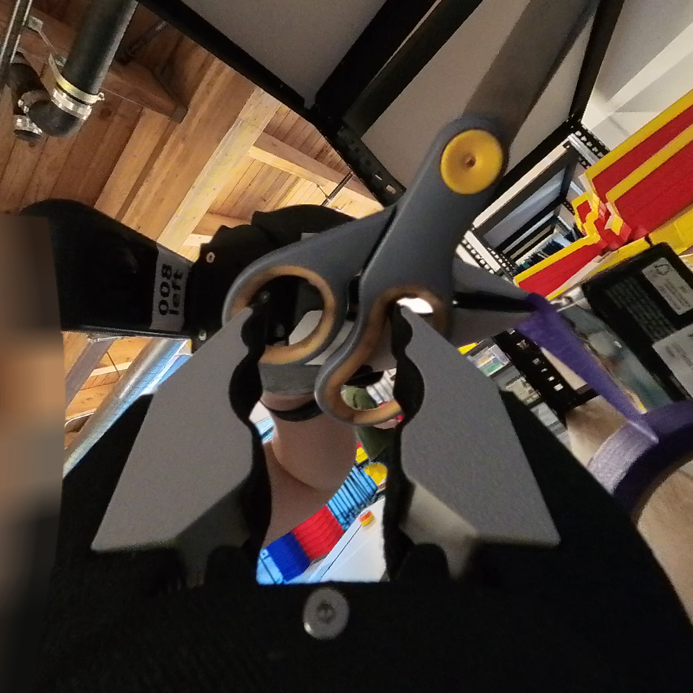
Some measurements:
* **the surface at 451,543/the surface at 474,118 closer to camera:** surface at 451,543
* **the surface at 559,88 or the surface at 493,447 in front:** surface at 493,447
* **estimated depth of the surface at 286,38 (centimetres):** 48.8
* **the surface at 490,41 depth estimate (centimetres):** 76.1
